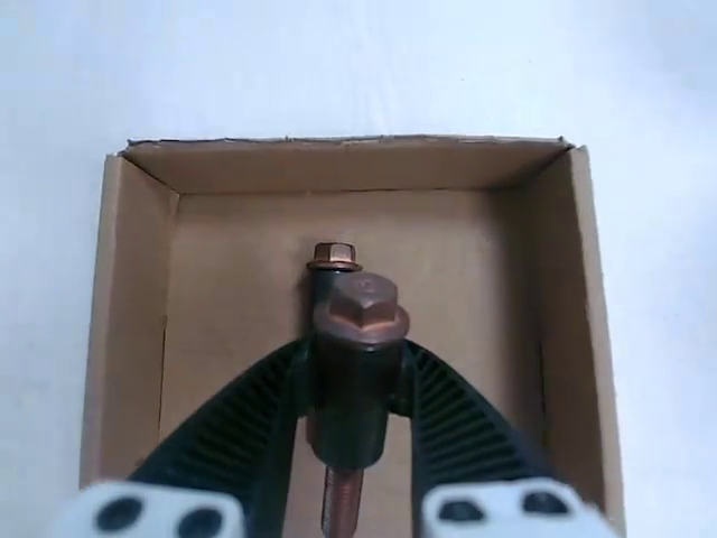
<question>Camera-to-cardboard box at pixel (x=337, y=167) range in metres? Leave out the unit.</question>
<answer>0.195</answer>
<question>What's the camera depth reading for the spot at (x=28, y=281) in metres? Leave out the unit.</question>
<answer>0.214</answer>
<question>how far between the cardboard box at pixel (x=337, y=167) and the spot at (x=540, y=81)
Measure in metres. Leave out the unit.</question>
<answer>0.101</answer>
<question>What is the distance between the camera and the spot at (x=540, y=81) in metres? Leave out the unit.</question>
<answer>0.222</answer>
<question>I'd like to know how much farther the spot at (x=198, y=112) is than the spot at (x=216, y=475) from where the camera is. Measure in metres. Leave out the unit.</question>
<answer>0.142</answer>
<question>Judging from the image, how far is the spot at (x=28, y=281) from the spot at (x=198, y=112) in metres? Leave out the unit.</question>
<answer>0.102</answer>
